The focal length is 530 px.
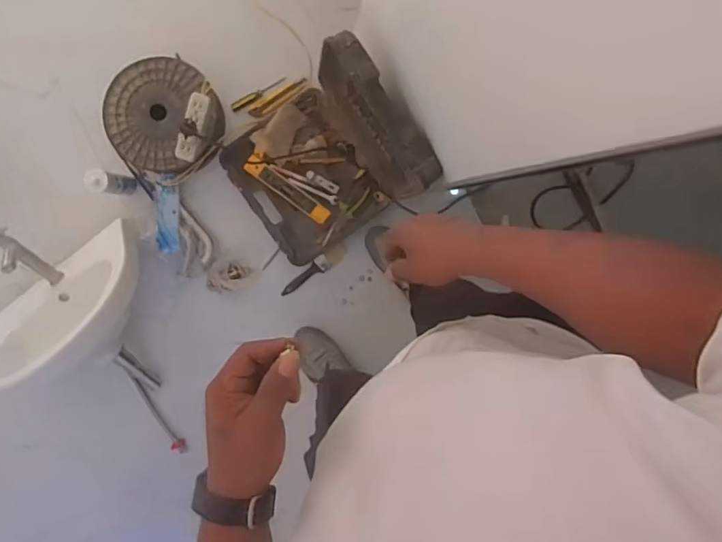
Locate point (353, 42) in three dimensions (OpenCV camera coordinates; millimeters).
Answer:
(-16, -417, 971)

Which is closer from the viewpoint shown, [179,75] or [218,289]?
[179,75]

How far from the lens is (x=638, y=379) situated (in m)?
0.26

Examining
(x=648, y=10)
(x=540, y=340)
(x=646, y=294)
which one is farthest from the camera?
(x=648, y=10)

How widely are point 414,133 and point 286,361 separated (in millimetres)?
767

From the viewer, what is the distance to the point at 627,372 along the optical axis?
0.27m

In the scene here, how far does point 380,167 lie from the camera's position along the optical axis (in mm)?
1289

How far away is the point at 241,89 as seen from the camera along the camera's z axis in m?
1.37

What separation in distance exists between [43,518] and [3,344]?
2.844 feet

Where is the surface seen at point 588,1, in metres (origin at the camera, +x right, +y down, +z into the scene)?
(0.308, -0.368, 0.756)

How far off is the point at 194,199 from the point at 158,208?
0.09 meters

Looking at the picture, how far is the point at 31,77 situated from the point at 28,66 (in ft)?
0.09

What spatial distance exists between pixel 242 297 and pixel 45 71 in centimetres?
75.2

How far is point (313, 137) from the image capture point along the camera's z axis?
4.209ft

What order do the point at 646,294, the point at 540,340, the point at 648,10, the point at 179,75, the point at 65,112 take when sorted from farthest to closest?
the point at 65,112 > the point at 179,75 > the point at 648,10 > the point at 540,340 > the point at 646,294

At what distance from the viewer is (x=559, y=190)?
141.4cm

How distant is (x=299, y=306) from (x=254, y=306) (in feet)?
0.38

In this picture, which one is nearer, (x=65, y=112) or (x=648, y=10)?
(x=648, y=10)

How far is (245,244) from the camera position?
129.8 cm

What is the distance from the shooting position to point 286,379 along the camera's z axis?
42.1 cm

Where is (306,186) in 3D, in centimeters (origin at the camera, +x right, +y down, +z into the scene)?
(-13.3, -20.3, 127.3)

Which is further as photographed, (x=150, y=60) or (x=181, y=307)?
(x=181, y=307)

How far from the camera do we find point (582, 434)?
0.27 m
